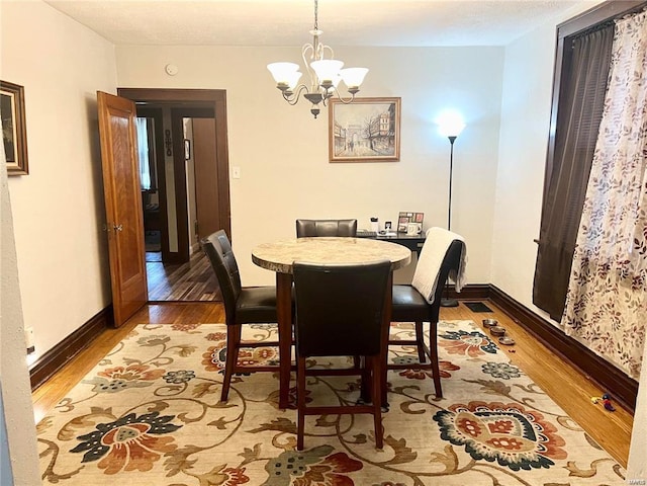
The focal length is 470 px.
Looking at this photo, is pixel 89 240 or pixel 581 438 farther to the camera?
pixel 89 240

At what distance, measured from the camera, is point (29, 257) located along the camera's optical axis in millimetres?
2926

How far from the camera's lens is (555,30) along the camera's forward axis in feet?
11.4

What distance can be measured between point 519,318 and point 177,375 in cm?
284

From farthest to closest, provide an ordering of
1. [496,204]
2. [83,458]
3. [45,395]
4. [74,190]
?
[496,204], [74,190], [45,395], [83,458]

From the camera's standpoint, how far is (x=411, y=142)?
4.53 metres

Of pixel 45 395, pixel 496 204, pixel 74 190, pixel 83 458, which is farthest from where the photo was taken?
pixel 496 204

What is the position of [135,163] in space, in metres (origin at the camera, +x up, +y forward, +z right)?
(0.73, 4.32, -1.73)

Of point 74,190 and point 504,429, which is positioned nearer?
point 504,429

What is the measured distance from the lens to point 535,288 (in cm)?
370

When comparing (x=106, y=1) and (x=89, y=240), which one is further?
(x=89, y=240)

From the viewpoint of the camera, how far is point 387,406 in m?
2.68

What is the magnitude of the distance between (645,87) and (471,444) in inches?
82.7

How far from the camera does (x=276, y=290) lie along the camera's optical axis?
260cm

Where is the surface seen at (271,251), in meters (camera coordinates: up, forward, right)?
(-0.05, 2.70, -0.30)

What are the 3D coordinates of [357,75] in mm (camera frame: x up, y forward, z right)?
(925, 2592, 187)

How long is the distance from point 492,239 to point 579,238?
1617mm

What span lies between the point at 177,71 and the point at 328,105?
144 cm

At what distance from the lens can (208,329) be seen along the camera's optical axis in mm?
3965

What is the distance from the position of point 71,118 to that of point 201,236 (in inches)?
157

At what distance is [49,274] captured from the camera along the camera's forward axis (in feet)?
10.4

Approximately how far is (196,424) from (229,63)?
10.7ft

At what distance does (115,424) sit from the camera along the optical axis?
2500 millimetres
